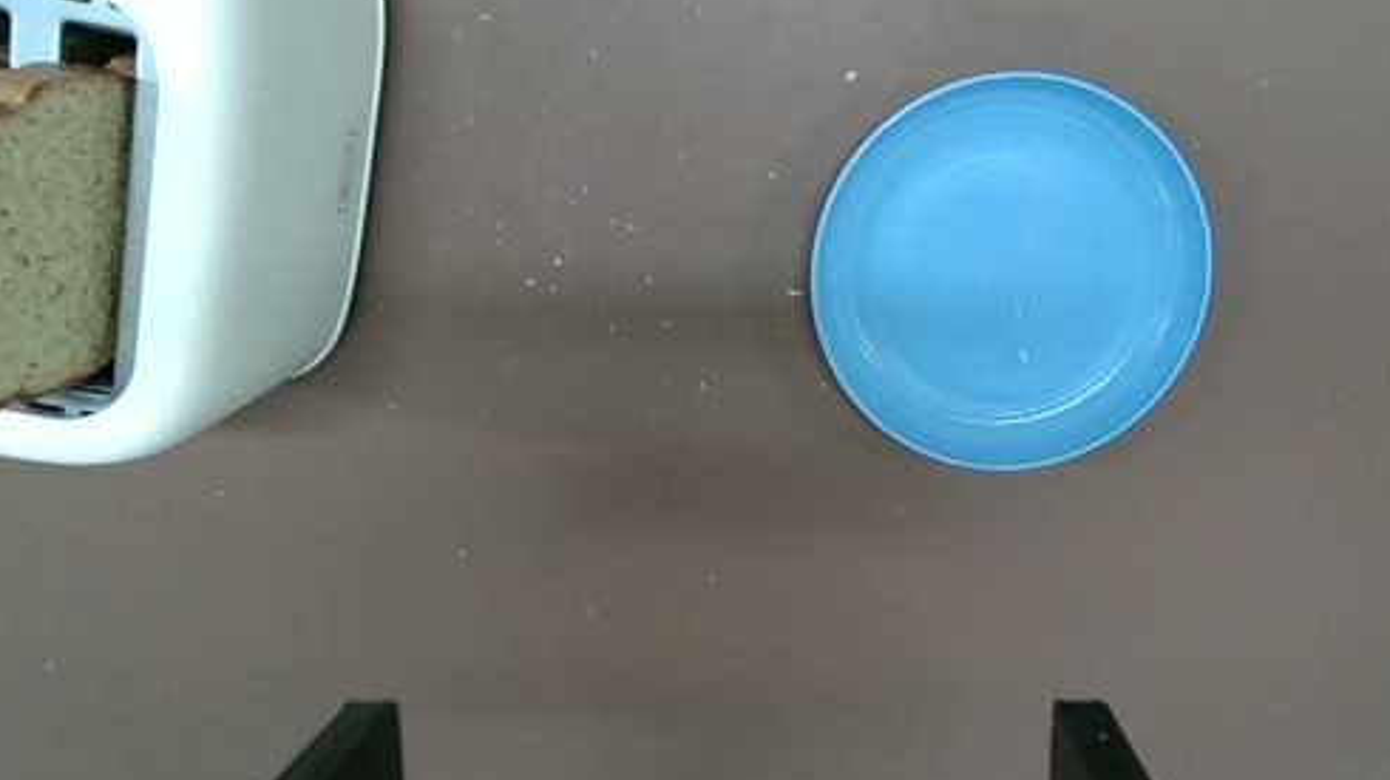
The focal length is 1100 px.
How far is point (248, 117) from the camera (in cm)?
39.2
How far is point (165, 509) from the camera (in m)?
0.569
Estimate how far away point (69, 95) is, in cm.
35.2
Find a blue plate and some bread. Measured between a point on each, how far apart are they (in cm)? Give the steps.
Blue plate: at (1014, 245), depth ≈ 55.1 cm
Bread: at (7, 174), depth ≈ 33.2 cm
Difference in the image plane ≈ 34.9 cm
Depth difference = 55.1 - 33.2 = 21.9 cm
Straight-line distance = √(difference in the image plane² + depth difference²) = √(34.9² + 21.9²) = 41.2 cm
